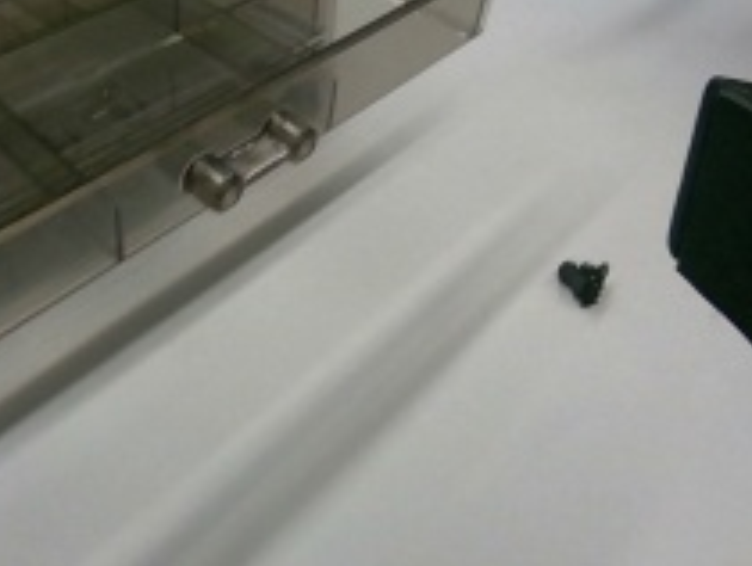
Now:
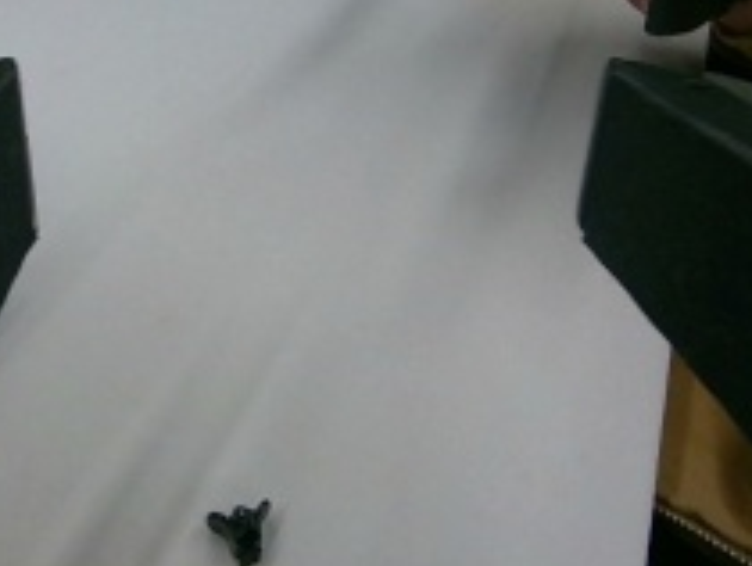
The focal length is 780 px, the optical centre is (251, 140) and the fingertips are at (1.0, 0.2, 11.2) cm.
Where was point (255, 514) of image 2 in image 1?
[598, 270]
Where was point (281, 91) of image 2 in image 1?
[611, 44]
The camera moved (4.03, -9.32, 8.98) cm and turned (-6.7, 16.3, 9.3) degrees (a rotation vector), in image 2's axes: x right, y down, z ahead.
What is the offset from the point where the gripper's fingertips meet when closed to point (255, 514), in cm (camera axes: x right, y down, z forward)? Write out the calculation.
In image 1: (598, 270)
Lens distortion: small
Without the rotation = (598, 270) rotated by (6.7, -16.3, -9.3) degrees = (363, 135)
Shift in y = 135 - 514 = -379 px
Pixels from centre = 135 - 140 = -5 px
Depth = (focal length * move down - pixels from centre * move ahead) / shift = (780 * (-9.32) - (-5) * 8.98) / (-379) = (-7269.6 - (-44.9)) / (-379) = -7224.7 / (-379) = 19.1 cm
Right of the camera = (x - centre x) * depth / focal length = (255 - 251) * 19.1 / 780 = 0.1 cm
Down from the camera = (y - centre y) * depth / focal length = (514 - 140) * 19.1 / 780 = 9.2 cm
Offset = (right, down, depth) - fingertips = (0.1, 9.2, 19.1) - (1.0, 0.2, 11.2) = (-0.9, 9.0, 7.9) cm
Between the fingers? no
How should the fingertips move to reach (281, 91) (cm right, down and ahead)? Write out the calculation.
In image 1: (611, 44)
Lens distortion: small
Without the rotation = (611, 44) rotated by (6.7, -16.3, -9.3) degrees = (348, -76)
Shift in y = -76 - 91 = -167 px
Pixels from centre = -76 - 140 = -216 px
Depth = (focal length * move down - pixels from centre * move ahead) / shift = (780 * (-9.32) - (-216) * 8.98) / (-167) = (-7269.6 - (-1939.68)) / (-167) = -5329.92 / (-167) = 31.9 cm
Right of the camera = (x - centre x) * depth / focal length = (281 - 251) * 31.9 / 780 = 1.2 cm
Down from the camera = (y - centre y) * depth / focal length = (91 - 140) * 31.9 / 780 = -2.0 cm
Offset = (right, down, depth) - fingertips = (1.2, -2.0, 31.9) - (1.0, 0.2, 11.2) = (0.2, -2.2, 20.7) cm
Between the fingers? no
